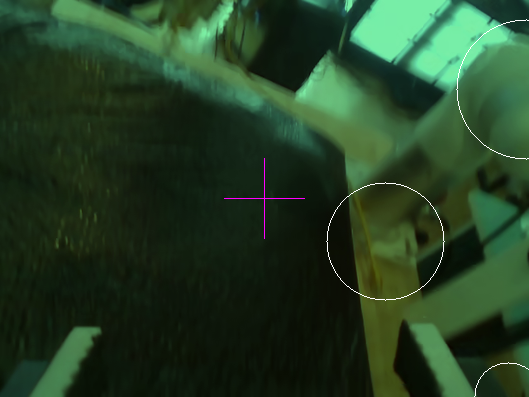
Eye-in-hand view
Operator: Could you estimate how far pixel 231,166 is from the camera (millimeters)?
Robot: Somewhere near 586 mm.
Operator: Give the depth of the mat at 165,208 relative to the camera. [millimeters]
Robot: Roughly 502 mm.
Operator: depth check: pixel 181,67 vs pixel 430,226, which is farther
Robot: Pixel 430,226 is more distant.
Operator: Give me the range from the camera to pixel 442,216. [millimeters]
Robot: Close to 795 mm.
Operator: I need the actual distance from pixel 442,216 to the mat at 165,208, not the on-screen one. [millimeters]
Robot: Best guess: 477 mm.
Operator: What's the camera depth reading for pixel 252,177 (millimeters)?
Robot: 592 mm or so.
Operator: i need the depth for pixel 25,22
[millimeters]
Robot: Looks like 556 mm.
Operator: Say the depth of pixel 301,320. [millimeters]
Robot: Close to 488 mm.
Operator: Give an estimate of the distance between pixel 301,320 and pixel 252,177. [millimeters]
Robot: Somewhere around 184 mm.
